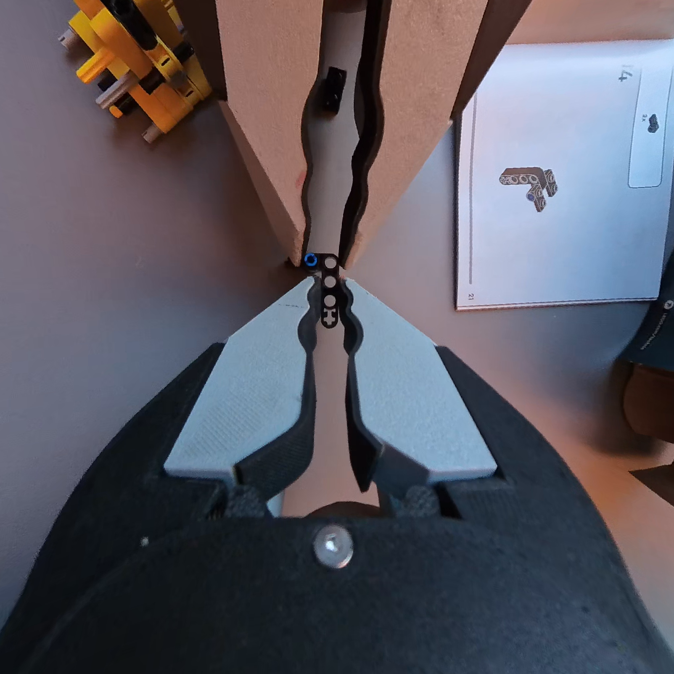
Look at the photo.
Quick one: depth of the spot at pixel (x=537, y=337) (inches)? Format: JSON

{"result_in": 6.9}

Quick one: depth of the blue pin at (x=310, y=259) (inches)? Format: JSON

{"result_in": 5.3}

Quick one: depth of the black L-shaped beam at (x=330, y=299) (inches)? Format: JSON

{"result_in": 5.5}

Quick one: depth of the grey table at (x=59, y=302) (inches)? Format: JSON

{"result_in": 6.2}

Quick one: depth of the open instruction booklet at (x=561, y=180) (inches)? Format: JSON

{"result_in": 6.2}

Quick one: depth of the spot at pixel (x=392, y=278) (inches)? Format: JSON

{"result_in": 6.5}

